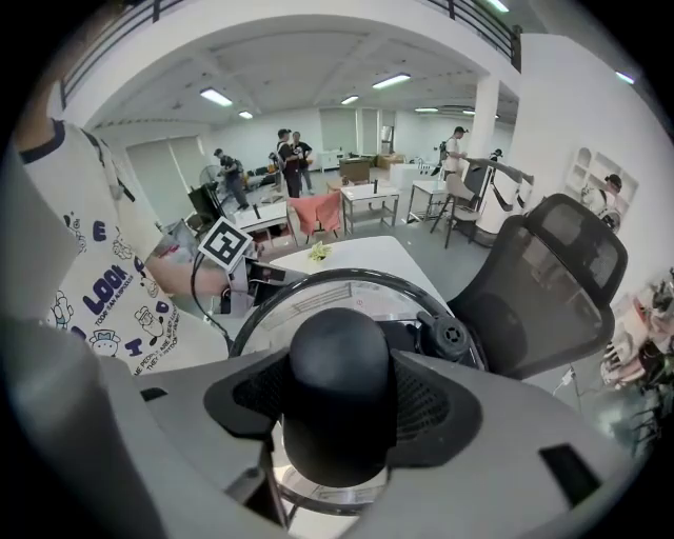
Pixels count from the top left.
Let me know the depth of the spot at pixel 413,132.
Estimated at 453.1 centimetres.
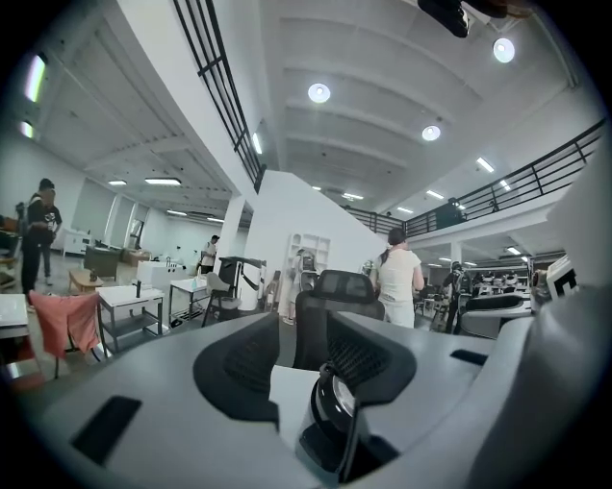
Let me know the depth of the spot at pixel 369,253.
Estimated at 371.7 centimetres.
